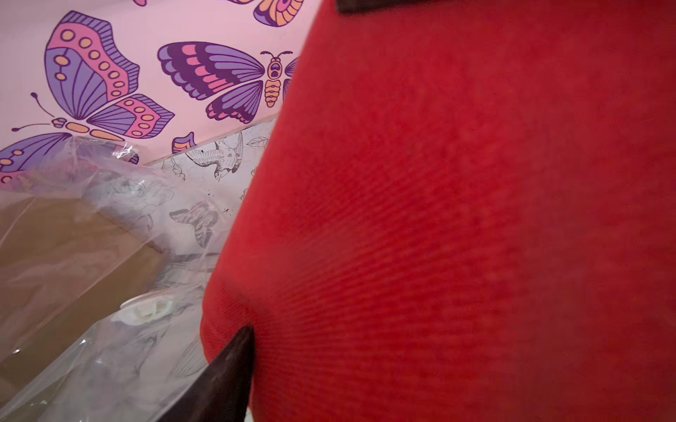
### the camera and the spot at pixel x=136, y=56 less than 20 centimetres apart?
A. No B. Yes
A

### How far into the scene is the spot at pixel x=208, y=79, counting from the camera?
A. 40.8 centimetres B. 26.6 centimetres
A

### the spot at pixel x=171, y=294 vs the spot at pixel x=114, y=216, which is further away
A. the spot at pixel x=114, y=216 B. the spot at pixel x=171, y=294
A

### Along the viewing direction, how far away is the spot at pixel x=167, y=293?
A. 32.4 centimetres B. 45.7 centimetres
A

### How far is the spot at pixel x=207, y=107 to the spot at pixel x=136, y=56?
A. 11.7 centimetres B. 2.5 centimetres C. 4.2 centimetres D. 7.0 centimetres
A

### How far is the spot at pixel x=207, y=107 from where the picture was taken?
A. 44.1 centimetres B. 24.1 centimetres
A

